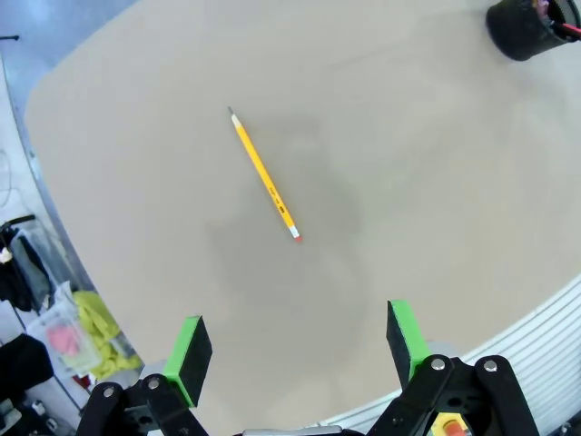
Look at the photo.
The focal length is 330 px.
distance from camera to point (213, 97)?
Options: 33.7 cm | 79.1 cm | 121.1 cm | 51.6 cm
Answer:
33.7 cm
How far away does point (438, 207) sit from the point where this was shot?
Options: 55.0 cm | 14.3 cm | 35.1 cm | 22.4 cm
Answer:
35.1 cm
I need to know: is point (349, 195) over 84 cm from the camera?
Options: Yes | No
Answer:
No
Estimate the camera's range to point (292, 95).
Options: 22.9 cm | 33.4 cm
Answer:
33.4 cm
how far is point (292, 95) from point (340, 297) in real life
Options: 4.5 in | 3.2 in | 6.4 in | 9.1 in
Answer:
9.1 in
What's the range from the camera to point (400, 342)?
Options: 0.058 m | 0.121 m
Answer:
0.121 m
